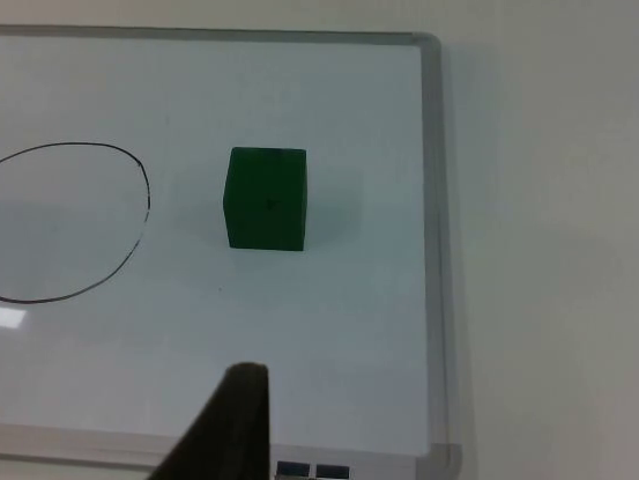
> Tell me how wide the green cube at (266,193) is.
0.049 meters
